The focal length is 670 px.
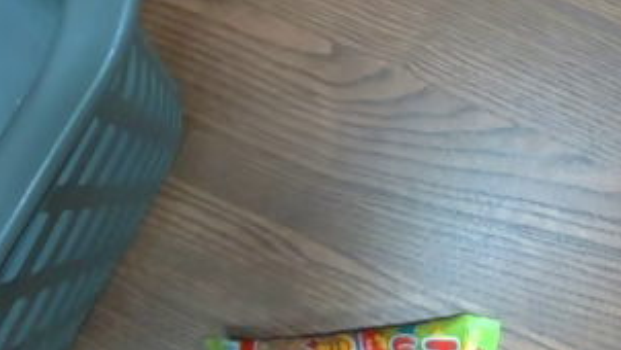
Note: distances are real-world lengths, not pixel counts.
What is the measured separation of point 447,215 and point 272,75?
14.7 cm

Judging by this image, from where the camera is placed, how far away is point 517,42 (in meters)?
0.435

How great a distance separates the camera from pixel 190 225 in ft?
1.447

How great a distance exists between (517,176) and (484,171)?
0.022m

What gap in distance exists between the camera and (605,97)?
42.9 cm

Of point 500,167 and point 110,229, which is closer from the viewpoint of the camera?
point 110,229

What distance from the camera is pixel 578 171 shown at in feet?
1.403

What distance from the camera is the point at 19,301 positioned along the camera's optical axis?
24.7 cm

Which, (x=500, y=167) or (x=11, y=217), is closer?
(x=11, y=217)

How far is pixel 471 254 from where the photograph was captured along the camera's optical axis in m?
0.429

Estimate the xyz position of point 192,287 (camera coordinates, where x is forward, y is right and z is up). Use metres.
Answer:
(0.439, -0.075, -0.072)

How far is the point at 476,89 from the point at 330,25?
106 millimetres

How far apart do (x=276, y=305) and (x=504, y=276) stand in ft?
0.490

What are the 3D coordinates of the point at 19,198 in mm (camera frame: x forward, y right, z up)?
(166, -69, -6)

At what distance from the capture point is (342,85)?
441 millimetres

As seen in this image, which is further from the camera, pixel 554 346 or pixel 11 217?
pixel 554 346

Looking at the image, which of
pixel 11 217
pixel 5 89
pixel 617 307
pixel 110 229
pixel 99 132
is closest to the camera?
pixel 11 217

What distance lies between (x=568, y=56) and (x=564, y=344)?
0.623 feet

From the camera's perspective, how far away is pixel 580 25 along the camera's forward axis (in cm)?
43.3

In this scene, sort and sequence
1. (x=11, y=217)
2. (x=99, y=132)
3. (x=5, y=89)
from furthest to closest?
(x=5, y=89), (x=99, y=132), (x=11, y=217)

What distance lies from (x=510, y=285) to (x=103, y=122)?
0.288 meters

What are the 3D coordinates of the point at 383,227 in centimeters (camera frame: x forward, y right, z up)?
(43.3, 4.8, -3.4)

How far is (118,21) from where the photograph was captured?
16.5 centimetres
